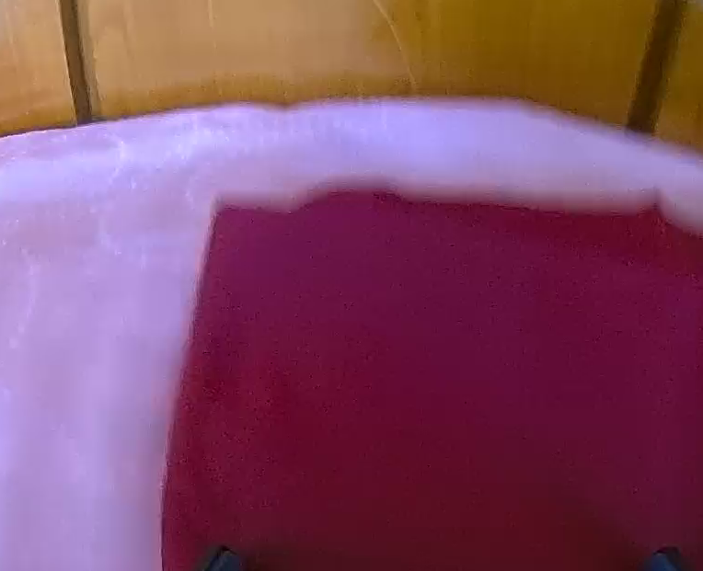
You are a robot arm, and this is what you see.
The depth of point (562, 547) is 10.7 centimeters.
Point (188, 165) has a depth from the camera of 27.4 centimeters.
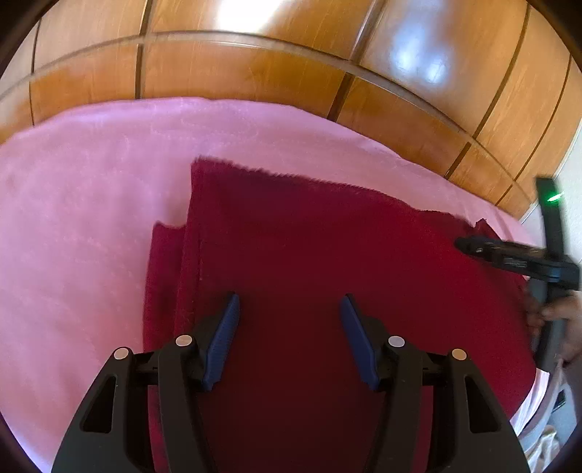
The depth of point (268, 195) is 17.1 centimeters.
Point (163, 244) has a depth from the camera of 13.0 centimeters.
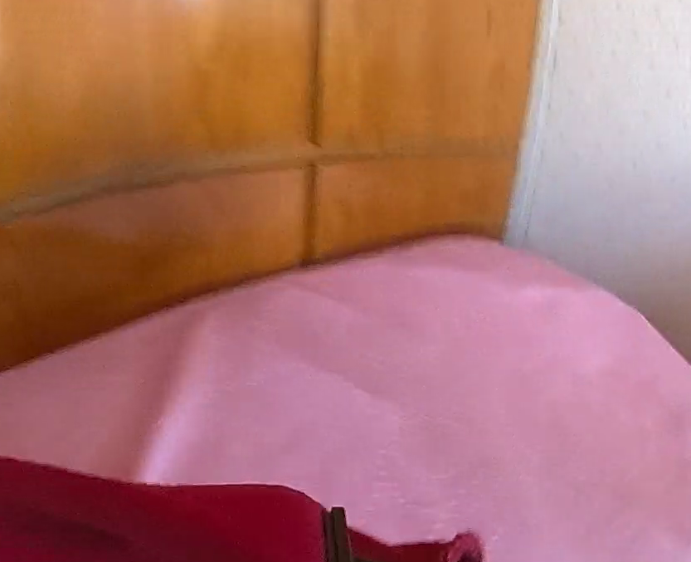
The depth of point (557, 481) is 26.7 centimeters.
Point (661, 138) has a depth from the camera of 54.3 centimeters.
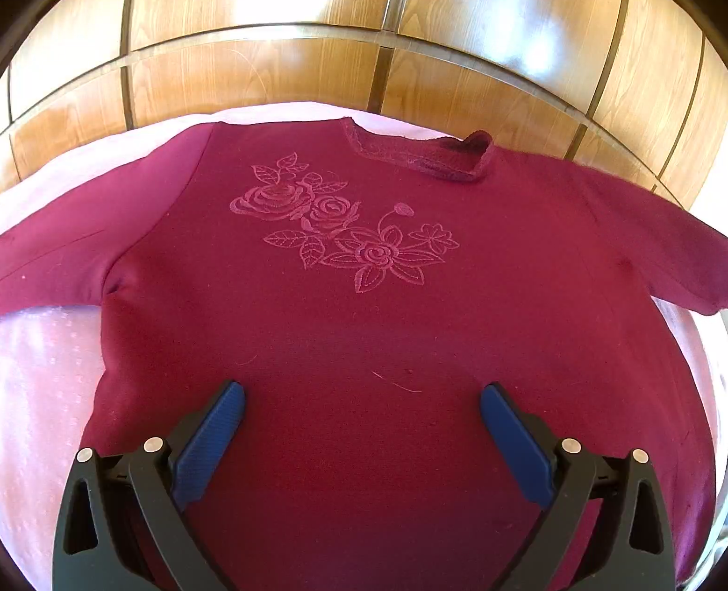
The depth of point (485, 255) is 15.9 centimeters.
Point (201, 296) has a depth from the camera of 12.1 centimeters.
